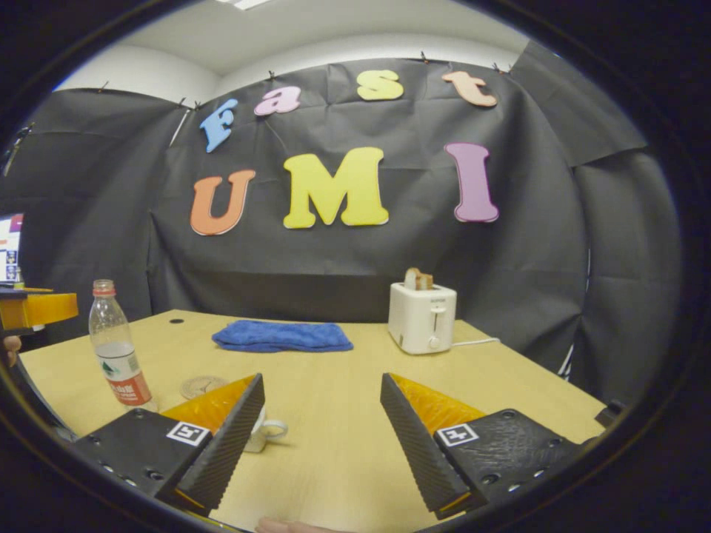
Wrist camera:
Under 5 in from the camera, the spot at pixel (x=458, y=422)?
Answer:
yes
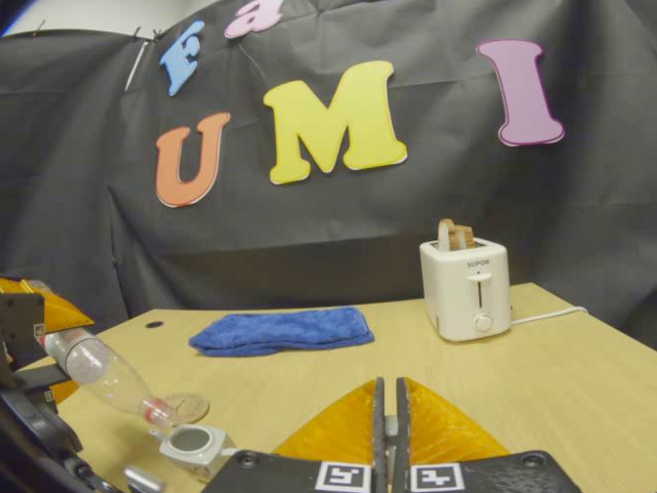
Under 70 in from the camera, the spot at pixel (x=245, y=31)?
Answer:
yes
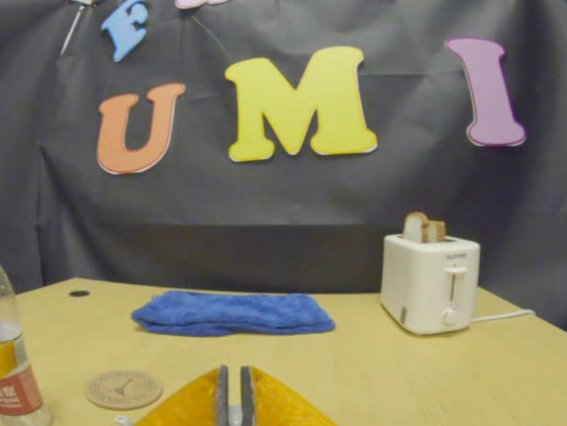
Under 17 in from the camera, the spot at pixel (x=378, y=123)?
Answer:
no
